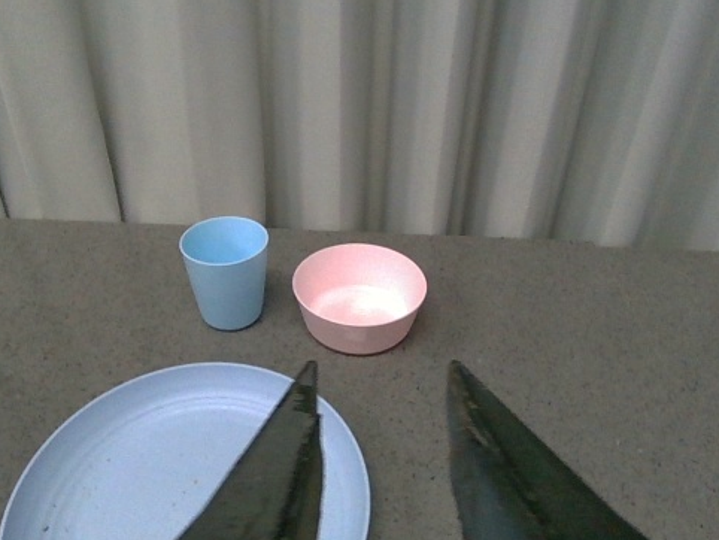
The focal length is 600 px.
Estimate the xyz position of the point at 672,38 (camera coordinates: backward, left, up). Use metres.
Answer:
(-0.571, -0.297, 0.221)

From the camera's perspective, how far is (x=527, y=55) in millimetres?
593

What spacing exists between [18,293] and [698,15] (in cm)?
71.1

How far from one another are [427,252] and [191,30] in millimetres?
339

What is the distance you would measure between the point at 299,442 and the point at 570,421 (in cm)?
44.1

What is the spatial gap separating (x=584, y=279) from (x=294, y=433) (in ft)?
1.991

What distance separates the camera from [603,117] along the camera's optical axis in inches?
25.62

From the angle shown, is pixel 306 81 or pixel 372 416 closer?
pixel 372 416

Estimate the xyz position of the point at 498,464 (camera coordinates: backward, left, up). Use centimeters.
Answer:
(-7.8, -1.8, -2.5)

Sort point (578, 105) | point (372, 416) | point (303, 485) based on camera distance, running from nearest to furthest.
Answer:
point (303, 485) → point (372, 416) → point (578, 105)

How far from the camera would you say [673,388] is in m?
0.509

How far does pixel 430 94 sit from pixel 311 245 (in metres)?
0.211

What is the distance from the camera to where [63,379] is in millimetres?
488

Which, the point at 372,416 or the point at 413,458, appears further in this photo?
the point at 372,416

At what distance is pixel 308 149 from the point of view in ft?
2.144

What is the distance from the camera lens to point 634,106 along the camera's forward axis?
618 millimetres

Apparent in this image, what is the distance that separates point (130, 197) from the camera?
0.687 m

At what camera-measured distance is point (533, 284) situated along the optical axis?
0.626 m

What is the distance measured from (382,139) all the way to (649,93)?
0.275 meters

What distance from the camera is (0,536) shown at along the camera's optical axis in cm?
34.2

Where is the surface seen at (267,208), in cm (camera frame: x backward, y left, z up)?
(-71.3, 11.2, 7.5)

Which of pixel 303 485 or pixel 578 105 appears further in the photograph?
pixel 578 105

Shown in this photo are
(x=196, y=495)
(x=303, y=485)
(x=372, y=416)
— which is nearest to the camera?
(x=303, y=485)
